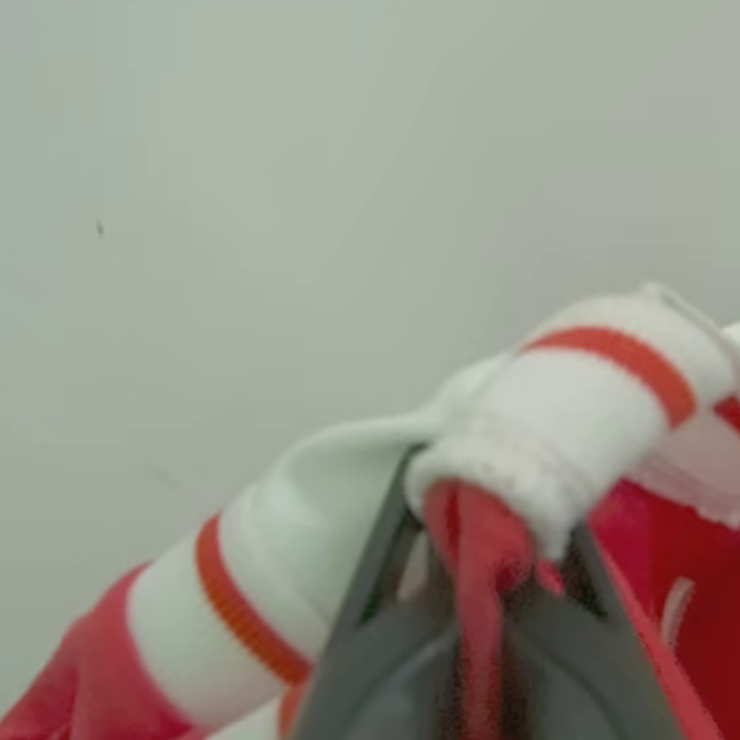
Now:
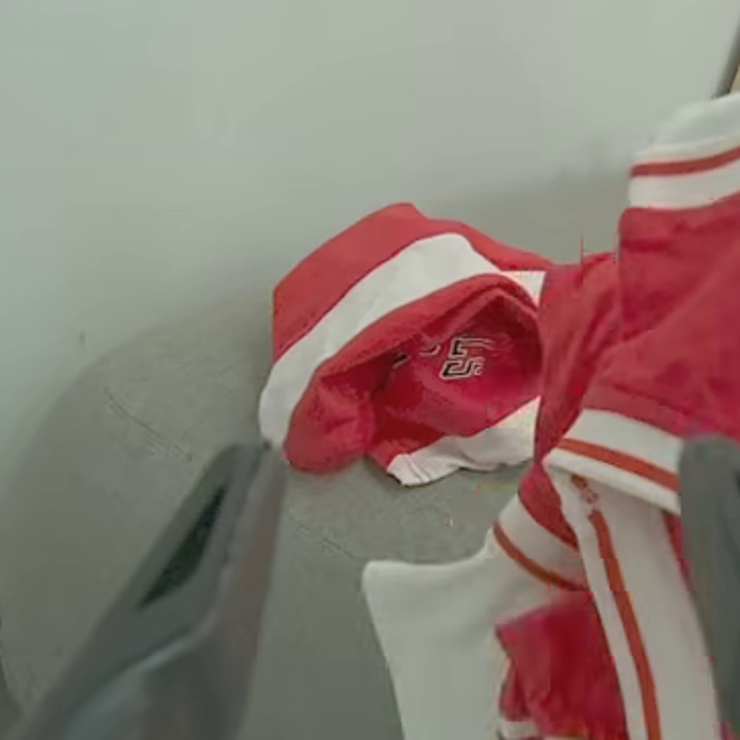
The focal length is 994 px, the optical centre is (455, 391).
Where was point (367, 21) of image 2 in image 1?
[529, 294]
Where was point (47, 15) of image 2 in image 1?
[273, 374]
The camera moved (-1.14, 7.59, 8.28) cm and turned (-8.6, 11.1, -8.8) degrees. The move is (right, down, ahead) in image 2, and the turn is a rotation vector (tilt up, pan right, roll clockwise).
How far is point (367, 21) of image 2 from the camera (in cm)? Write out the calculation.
Same point in image 1: (529, 294)
Lens distortion: small
With the camera's turn undone = (529, 294) rotated by (8.6, -11.1, 8.8) degrees = (362, 138)
Disparity in y = 138 - 21 = 117 px
Pixels from centre = 138 - 391 = -253 px
Depth = (focal length * move down - pixels from centre * move ahead) / disparity = (994 * 7.59 - (-253) * 8.28) / 117 = (7544.46 - (-2094.84)) / 117 = 9639.3 / 117 = 82.4 cm
